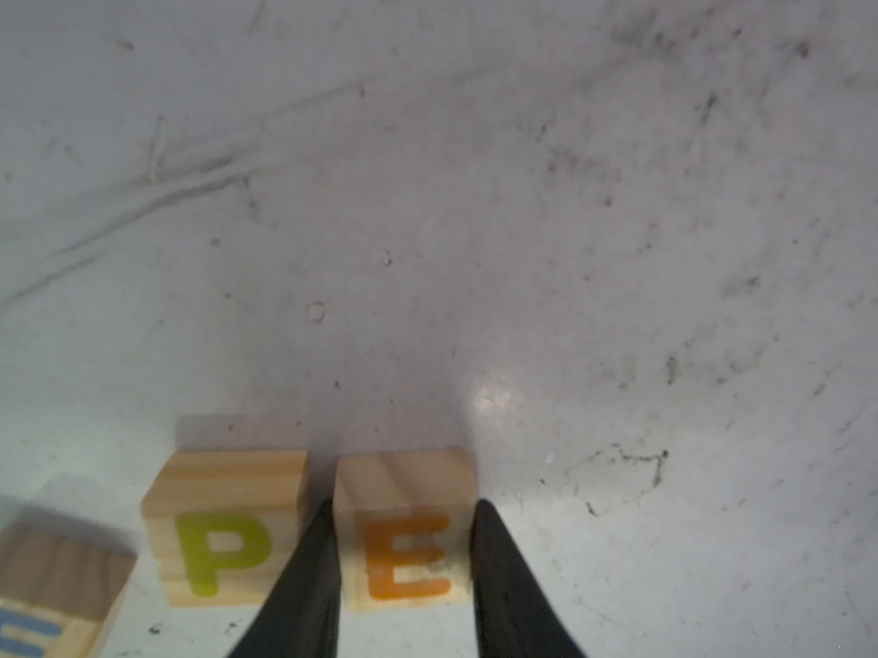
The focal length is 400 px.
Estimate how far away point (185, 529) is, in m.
0.079
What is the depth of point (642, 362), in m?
0.089
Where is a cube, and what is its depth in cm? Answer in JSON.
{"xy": [38, 592], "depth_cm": 8.8}
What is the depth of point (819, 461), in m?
0.104
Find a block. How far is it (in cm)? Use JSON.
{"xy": [402, 496], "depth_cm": 8.4}
